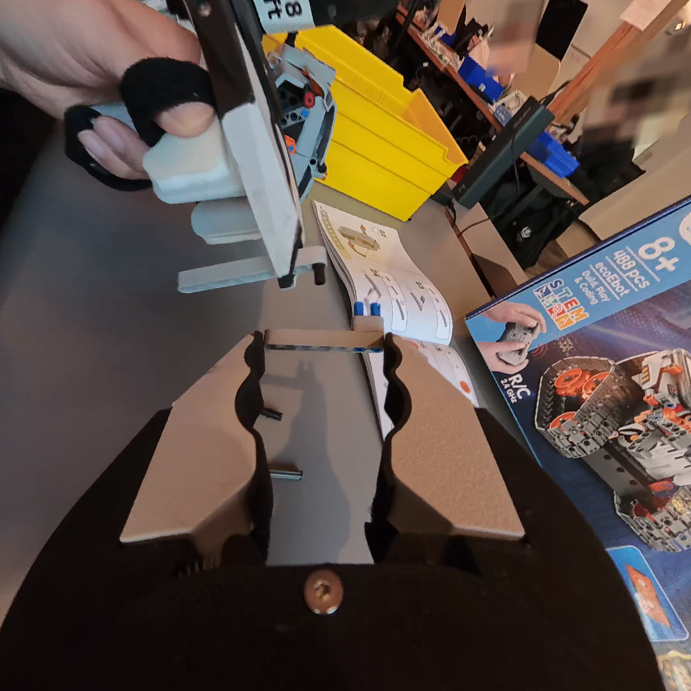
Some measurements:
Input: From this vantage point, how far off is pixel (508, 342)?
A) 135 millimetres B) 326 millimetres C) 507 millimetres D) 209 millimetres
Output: B
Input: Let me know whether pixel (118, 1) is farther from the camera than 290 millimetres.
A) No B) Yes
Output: A
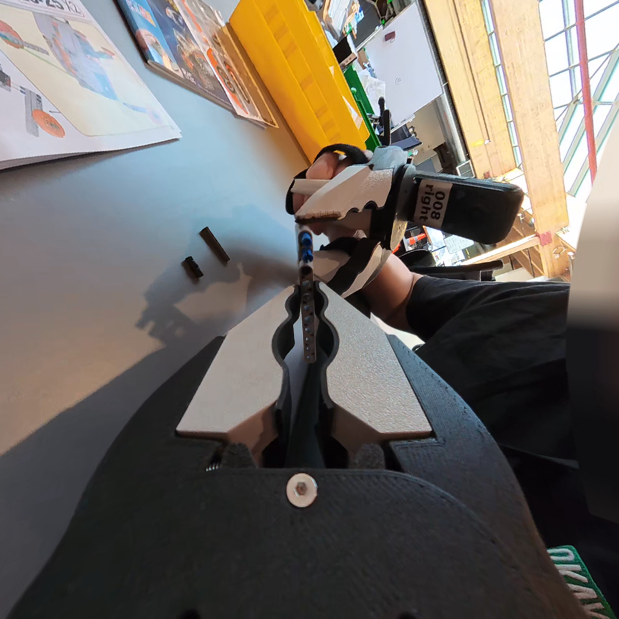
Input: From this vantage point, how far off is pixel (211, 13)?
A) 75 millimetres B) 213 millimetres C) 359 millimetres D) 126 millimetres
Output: C
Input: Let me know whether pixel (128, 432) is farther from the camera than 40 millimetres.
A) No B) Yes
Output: B
